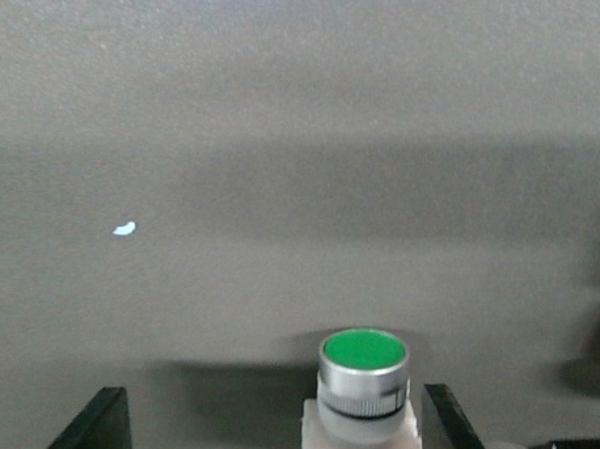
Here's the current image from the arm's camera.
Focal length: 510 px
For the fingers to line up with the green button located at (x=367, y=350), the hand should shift 1.1in right.
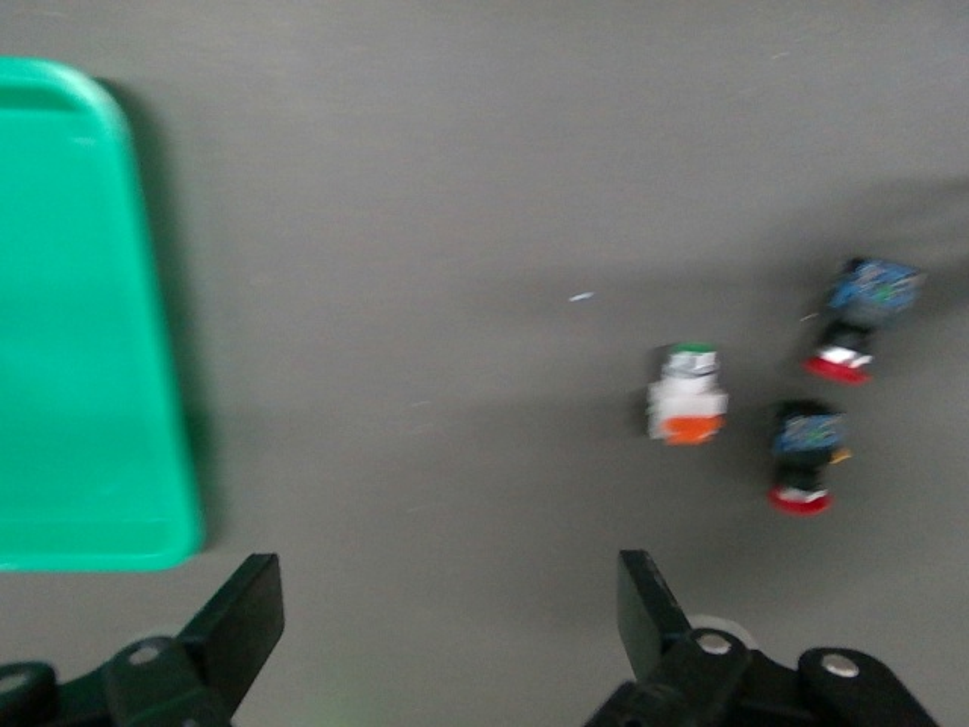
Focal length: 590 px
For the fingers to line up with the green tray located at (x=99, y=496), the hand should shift 11.1in left.
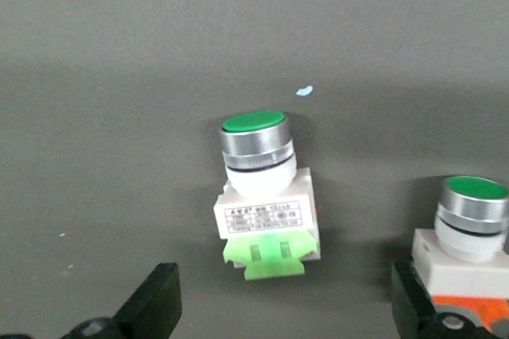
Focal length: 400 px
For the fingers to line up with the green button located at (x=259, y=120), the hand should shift 0.4in left.
